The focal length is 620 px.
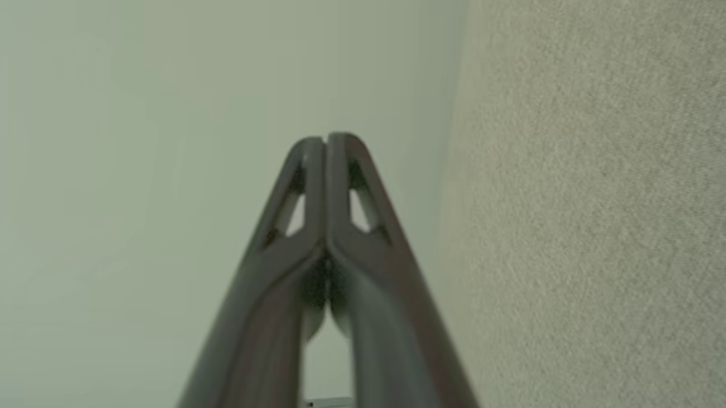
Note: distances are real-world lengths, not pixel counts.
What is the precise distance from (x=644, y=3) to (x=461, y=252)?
27.7 cm

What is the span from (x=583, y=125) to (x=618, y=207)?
37 mm

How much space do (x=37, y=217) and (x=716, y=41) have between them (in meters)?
0.937

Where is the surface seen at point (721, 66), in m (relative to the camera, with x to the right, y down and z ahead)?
(0.102, -0.040, 0.182)

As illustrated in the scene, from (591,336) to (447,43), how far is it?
589 millimetres

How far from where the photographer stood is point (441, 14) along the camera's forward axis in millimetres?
777

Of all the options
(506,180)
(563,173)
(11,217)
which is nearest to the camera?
(563,173)

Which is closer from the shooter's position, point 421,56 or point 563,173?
point 563,173

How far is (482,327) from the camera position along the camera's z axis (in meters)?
0.427

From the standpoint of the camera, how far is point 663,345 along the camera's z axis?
229mm

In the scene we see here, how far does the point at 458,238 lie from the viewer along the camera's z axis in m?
0.474

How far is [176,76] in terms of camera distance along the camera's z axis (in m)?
0.784

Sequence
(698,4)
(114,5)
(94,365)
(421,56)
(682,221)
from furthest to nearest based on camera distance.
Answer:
(94,365) > (421,56) > (114,5) > (682,221) > (698,4)

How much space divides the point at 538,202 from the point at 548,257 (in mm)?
26

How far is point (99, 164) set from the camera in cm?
86.0

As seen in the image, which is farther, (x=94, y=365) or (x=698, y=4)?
(x=94, y=365)

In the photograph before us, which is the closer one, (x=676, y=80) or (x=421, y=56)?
(x=676, y=80)

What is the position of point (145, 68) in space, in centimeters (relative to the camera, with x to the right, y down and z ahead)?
(-28.1, -17.3, 77.1)

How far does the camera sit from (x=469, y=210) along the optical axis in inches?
17.18

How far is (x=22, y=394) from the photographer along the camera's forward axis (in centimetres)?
118.0

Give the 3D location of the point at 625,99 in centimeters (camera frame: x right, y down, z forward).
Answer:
(9.5, -3.8, 23.0)

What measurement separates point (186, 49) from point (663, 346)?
0.670m

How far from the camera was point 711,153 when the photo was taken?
0.629 ft
